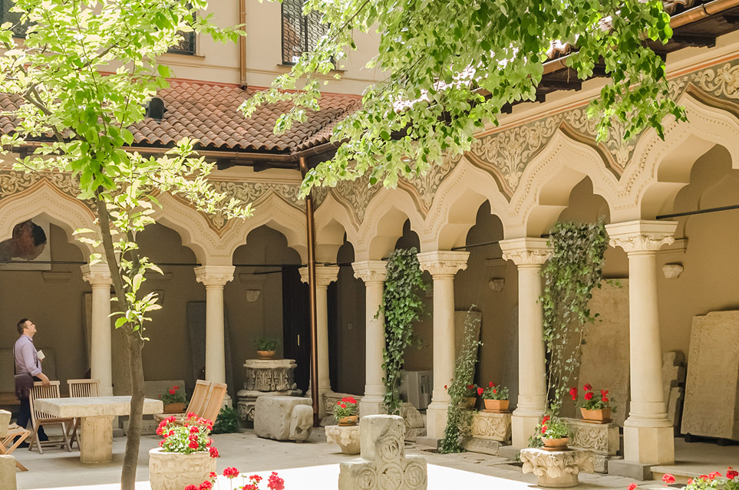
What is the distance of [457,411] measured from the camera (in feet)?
41.5

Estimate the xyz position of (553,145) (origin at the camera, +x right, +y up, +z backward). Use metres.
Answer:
(1.99, 1.09, -11.20)

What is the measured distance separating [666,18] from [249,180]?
28.3 ft

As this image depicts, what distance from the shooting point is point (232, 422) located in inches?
581

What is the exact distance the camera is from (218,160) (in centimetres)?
1433

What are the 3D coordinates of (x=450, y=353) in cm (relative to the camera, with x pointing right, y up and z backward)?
(101, -141, -1293)

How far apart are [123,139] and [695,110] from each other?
6.25m

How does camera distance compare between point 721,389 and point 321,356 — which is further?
point 321,356

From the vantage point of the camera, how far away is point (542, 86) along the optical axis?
10603 millimetres

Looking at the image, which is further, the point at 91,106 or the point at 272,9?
the point at 272,9

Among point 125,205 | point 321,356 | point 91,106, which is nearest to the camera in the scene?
point 91,106

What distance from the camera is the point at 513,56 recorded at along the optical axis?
6466 millimetres

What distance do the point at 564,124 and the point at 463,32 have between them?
5.63 meters

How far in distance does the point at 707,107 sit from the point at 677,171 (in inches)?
32.8

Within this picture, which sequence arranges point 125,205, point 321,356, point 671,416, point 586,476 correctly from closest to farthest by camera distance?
point 125,205
point 586,476
point 671,416
point 321,356

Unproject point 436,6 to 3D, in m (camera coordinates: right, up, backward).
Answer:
(0.37, 1.36, -5.79)

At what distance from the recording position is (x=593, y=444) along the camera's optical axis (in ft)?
36.5

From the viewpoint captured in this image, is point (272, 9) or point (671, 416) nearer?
point (671, 416)

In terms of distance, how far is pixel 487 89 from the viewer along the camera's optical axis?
636 centimetres

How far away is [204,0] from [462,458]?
781 centimetres

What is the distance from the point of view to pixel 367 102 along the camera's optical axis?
25.2 feet

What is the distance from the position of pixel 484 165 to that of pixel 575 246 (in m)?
1.51

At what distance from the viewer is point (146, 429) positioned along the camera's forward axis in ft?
47.0
